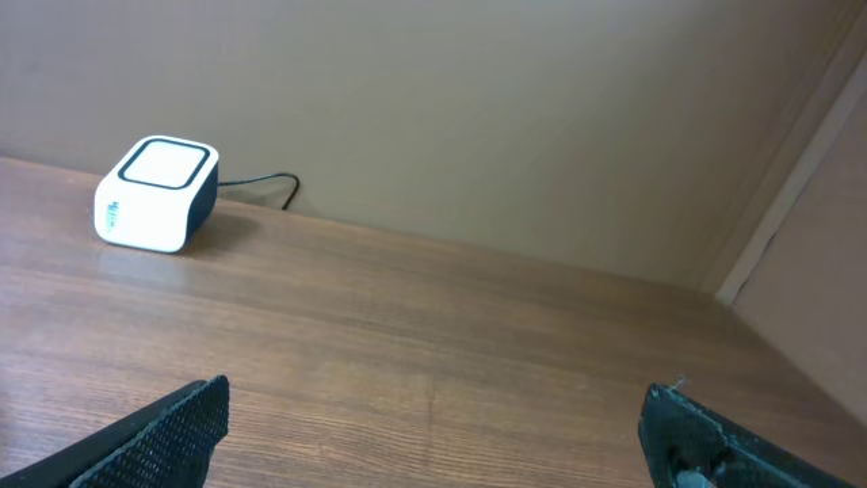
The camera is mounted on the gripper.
(1) How much lateral travel brings the tool tip in line with the white barcode scanner?
Solution: 27.9 cm left
(2) Would moving the gripper 70 cm in its pointing direction leave it still before the white barcode scanner?
Solution: no
